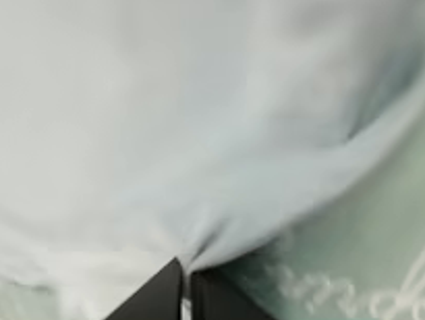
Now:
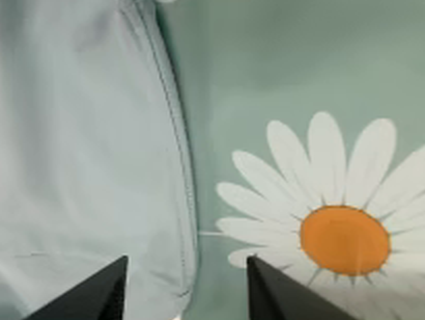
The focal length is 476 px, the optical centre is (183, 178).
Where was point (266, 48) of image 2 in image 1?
out of view
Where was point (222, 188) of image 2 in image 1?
out of view
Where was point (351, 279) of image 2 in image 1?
out of view
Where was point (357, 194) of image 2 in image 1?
out of view
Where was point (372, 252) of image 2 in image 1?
out of view
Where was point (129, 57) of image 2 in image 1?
out of view
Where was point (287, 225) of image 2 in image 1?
out of view
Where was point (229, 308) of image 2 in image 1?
out of view
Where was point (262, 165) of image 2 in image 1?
out of view
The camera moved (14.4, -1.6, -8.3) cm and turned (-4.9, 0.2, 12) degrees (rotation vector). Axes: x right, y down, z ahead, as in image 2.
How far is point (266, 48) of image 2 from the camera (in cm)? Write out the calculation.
In image 1: out of view, so can't triangulate
Estimated depth ≈ 17.9 cm
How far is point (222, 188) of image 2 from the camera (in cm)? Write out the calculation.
In image 1: out of view, so can't triangulate
Estimated depth ≈ 22.7 cm
